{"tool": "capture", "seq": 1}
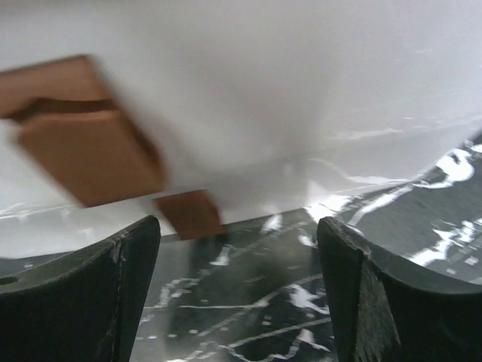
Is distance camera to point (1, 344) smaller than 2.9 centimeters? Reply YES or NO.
NO.
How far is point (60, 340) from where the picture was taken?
7.3 centimeters.
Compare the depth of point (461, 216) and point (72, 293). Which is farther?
Point (461, 216).
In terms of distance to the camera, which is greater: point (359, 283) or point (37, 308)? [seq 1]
Point (359, 283).
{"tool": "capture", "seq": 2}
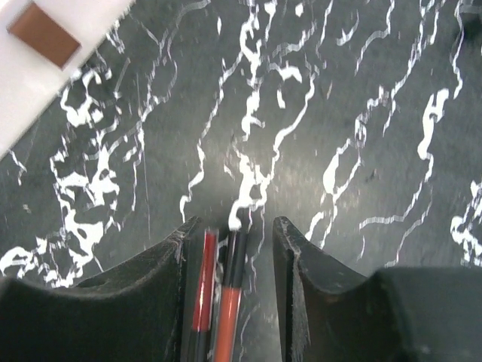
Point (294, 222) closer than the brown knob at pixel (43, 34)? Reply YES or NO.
NO.
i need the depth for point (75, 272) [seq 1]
8.2 centimeters.
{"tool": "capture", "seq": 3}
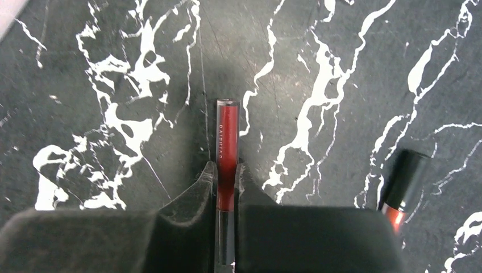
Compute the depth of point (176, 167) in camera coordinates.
15.1 centimeters.
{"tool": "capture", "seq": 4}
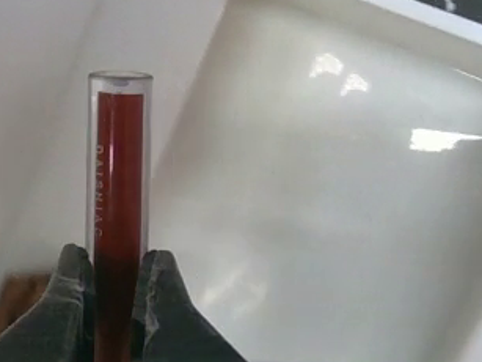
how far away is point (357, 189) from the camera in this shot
28.5 centimeters.
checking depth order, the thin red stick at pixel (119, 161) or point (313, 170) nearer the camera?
The thin red stick at pixel (119, 161).
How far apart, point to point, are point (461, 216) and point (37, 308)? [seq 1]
18.8 centimeters.
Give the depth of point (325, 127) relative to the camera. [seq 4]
28.9 centimeters.
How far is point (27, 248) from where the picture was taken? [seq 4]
17.3 centimeters.
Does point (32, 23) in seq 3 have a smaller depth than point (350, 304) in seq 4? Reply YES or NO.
YES.
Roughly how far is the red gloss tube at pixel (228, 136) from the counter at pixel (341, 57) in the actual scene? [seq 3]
8.1 centimeters.
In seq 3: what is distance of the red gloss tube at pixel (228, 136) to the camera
13.2 centimeters.
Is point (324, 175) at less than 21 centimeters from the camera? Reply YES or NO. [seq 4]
NO.
